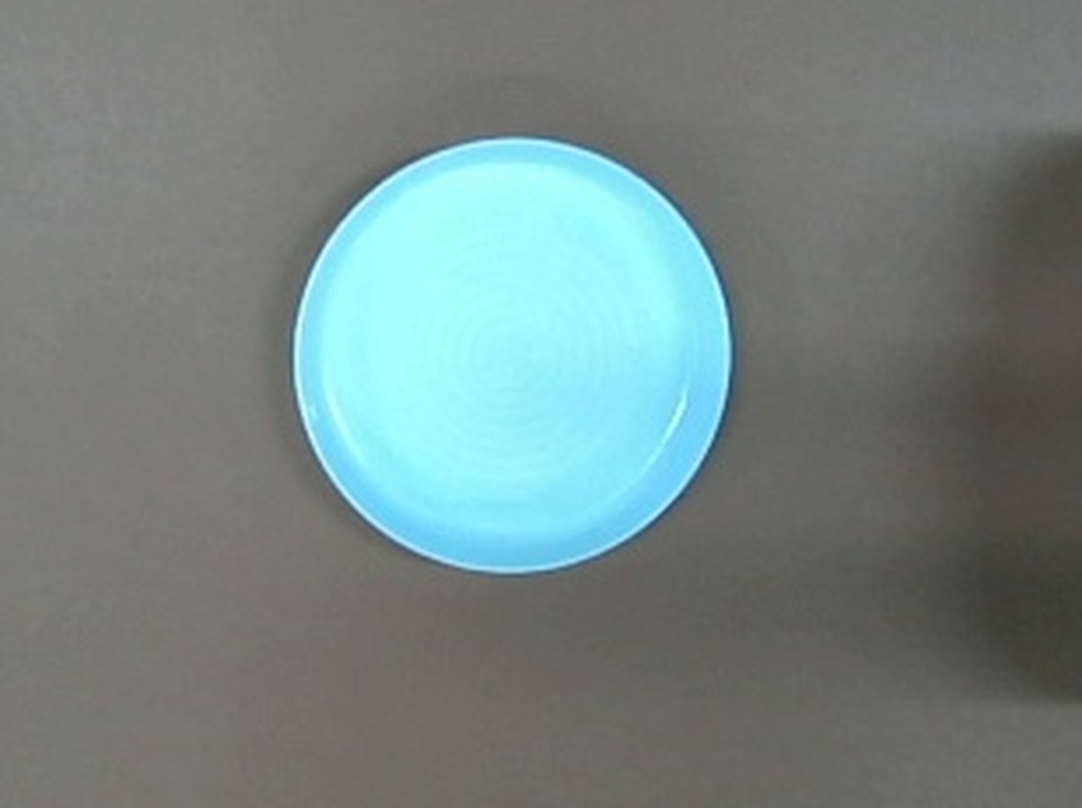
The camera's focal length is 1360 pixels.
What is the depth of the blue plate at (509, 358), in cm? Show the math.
Physical size: about 18.7 cm
Opposite edges: (295, 355), (730, 355)
Size in pixels = 730 - 295 = 435 px
Depth = focal length * physical size / size in pixels = 1360 * 18.7 / 435 = 58.5 cm
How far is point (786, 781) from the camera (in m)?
0.62
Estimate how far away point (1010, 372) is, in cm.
60.3
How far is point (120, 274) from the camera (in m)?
0.59
